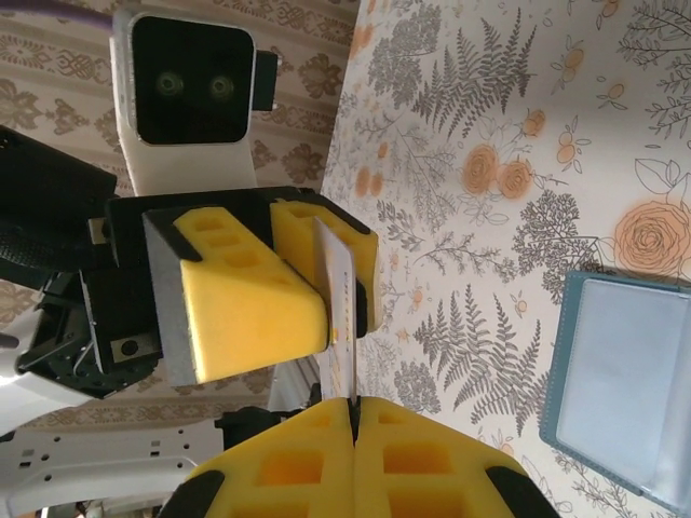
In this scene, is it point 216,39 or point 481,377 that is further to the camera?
point 481,377

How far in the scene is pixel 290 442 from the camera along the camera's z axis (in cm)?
7.1

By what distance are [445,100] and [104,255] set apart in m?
0.326

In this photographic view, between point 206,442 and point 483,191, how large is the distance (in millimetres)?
371

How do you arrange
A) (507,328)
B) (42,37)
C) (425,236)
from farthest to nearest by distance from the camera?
(42,37), (425,236), (507,328)

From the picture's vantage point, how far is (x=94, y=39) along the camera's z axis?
21.77 inches

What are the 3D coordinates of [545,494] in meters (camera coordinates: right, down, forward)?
(0.120, 0.144, 0.255)

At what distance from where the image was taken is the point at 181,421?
77.9 centimetres

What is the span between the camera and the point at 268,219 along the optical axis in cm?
16.4

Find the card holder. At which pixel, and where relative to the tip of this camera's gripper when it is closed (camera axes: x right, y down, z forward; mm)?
(632,389), offset (139, 29, 113)

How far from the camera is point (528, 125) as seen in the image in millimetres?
294

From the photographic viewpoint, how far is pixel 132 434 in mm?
422

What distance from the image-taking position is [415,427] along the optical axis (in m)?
0.076

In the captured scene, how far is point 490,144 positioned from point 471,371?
0.177 metres

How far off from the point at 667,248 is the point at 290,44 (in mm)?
595

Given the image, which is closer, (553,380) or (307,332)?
(307,332)

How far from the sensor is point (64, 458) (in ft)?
1.250

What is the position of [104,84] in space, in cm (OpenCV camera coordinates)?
(-33.7, -24.0, 57.4)
